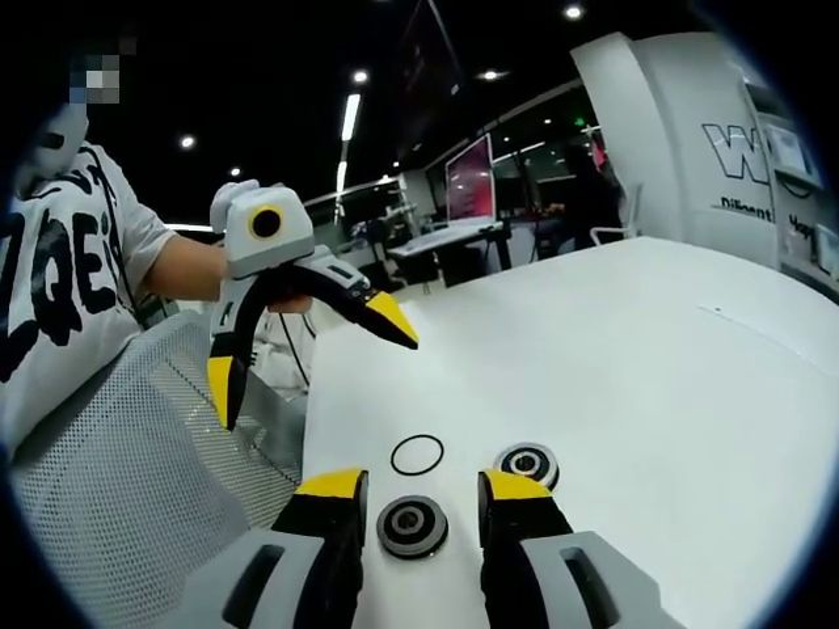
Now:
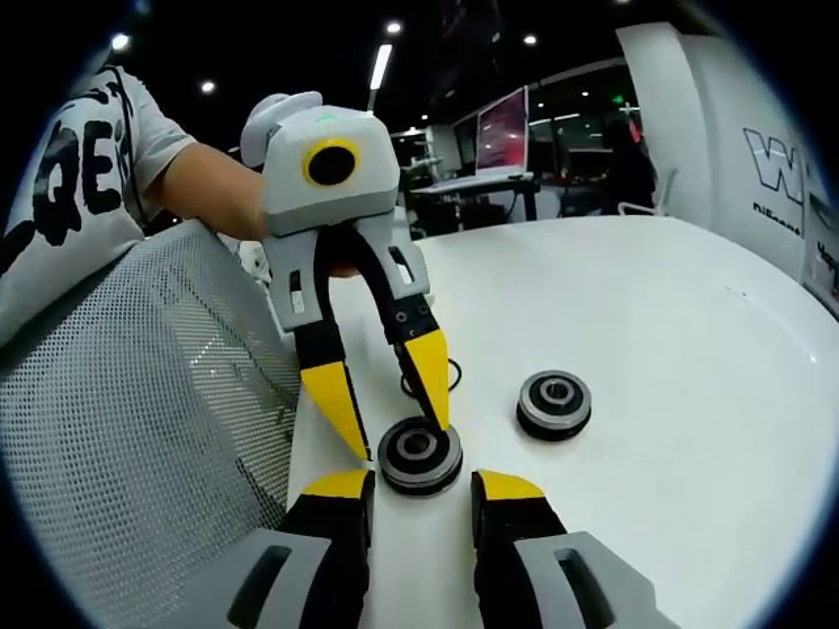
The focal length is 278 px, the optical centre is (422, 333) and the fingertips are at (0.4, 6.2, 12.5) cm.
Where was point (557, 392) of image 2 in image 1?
[526, 464]
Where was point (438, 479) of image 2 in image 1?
[428, 547]
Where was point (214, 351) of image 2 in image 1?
[219, 436]
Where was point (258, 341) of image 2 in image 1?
[257, 423]
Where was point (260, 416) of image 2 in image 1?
[268, 491]
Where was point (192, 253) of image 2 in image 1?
[188, 345]
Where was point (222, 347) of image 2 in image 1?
[226, 432]
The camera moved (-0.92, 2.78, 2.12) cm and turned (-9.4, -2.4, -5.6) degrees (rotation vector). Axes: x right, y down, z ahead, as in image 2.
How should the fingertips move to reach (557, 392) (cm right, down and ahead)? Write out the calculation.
Match in image 1: (526, 464)
Lens distortion: noticeable, but triangulation still works here
With the camera's turn undone = (526, 464) rotated by (9.4, 2.4, 5.6) degrees = (522, 423)
Disparity in x = 522 − 557 = -35 px
Pixels from centre = 522 − 422 = 100 px
Depth = (focal length × move right − pixels from centre × move ahead) / disparity = (278 × (-0.92) − 100 × 2.12) / (-35) = (-255.76 − 212) / (-35) = -467.76 / (-35) = 13.4 cm
Right of the camera ≈ 7.2 cm
Down from the camera ≈ 3.1 cm
Offset = (right, down, depth) − fingertips = (7.2, 3.1, 13.4) − (0.4, 6.2, 12.5) = (6.8, -3.1, 0.9) cm
Would closing now pinch that exact spot? no
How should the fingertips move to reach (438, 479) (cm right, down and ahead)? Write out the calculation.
Match in image 1: (428, 547)
Lens distortion: too large to triangulate
Depth by eye ≈ 11.5 cm
Right of the camera ≈ 0.7 cm
Down from the camera ≈ 6.7 cm
Offset = (right, down, depth) − fingertips = (0.7, 6.7, 11.5) − (0.4, 6.2, 12.5) = (0.3, 0.5, -1.0) cm
Would closing now pinch that exact spot? yes
